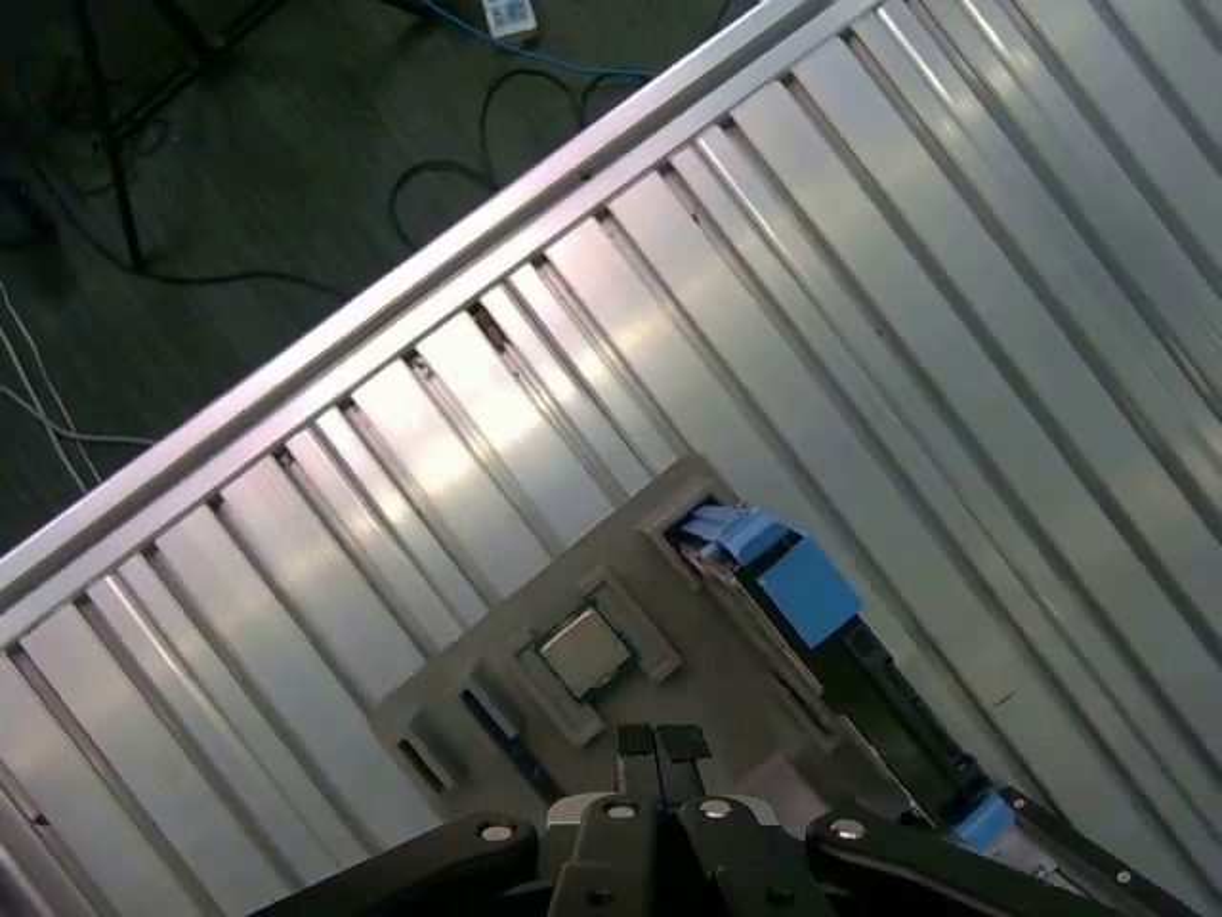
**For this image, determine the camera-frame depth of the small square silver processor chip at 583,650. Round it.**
14 inches.

